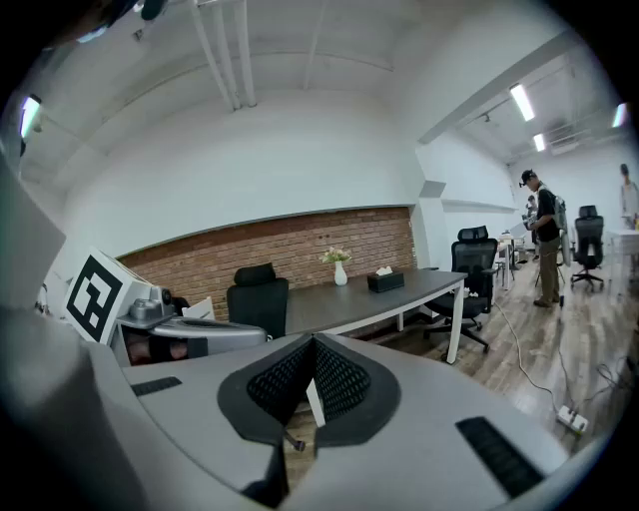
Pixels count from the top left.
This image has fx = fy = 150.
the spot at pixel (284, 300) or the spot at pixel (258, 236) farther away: the spot at pixel (258, 236)
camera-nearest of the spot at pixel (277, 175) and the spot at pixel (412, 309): the spot at pixel (277, 175)
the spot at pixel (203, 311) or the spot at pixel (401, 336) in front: the spot at pixel (203, 311)
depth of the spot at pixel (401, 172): 1.42 m
